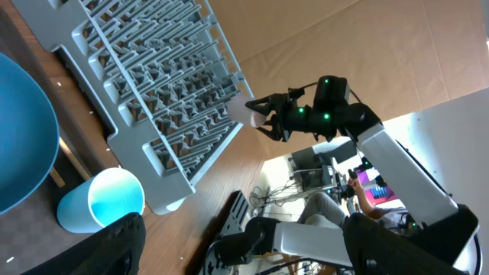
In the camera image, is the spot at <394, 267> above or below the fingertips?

Below.

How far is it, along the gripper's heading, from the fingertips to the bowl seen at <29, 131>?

Around 196 mm.

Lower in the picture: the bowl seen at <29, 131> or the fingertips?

The fingertips.

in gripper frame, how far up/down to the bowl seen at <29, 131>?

Down by 50 mm.

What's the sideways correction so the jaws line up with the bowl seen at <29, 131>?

Left by 259 mm.

